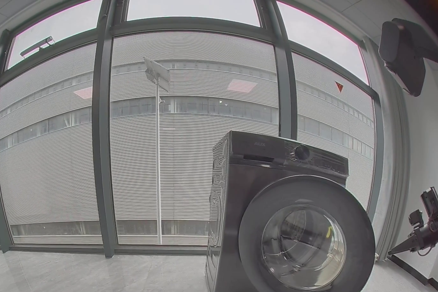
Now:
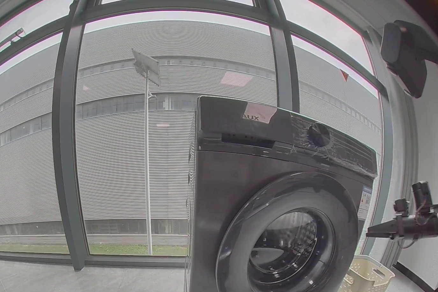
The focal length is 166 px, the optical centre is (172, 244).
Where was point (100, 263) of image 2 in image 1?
[128, 252]
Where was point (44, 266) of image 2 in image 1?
[75, 255]
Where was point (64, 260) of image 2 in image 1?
[95, 250]
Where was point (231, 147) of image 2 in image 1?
[248, 162]
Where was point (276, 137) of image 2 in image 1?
[275, 155]
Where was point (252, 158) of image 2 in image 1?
[260, 168]
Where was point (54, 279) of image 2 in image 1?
[88, 264]
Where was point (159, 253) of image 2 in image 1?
[184, 243]
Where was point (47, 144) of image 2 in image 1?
[83, 146]
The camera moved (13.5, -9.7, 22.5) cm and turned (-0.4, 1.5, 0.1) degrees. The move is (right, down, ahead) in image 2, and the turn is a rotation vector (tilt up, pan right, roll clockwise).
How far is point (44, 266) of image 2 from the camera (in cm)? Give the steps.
Match in image 1: (75, 255)
Lens distortion: too large to triangulate
Estimated depth ≈ 119.9 cm
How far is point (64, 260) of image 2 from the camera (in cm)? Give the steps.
Match in image 1: (95, 250)
Lens distortion: too large to triangulate
Estimated depth ≈ 124.4 cm
